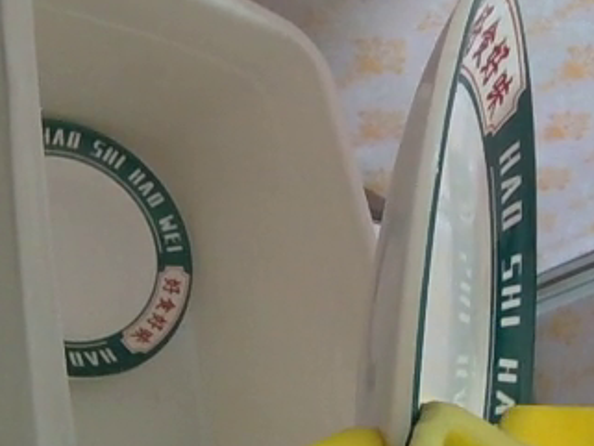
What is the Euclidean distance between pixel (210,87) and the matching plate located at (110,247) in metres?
0.131
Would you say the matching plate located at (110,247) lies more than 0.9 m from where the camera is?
nope
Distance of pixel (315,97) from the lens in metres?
0.501
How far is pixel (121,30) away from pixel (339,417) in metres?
0.269
